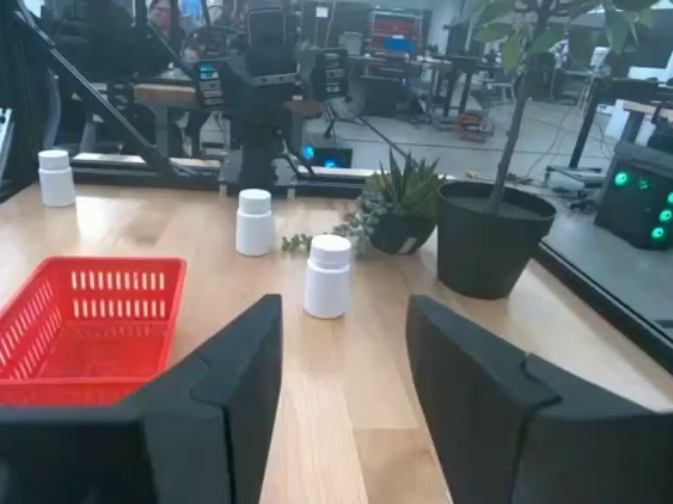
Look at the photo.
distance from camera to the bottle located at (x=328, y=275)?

16.0 inches.

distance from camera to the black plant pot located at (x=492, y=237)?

18.0 inches.

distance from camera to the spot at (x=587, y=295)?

20.2 inches.

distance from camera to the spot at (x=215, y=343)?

3.1 inches.

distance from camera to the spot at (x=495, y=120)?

161.7 inches.

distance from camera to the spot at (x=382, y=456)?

11.4 inches.

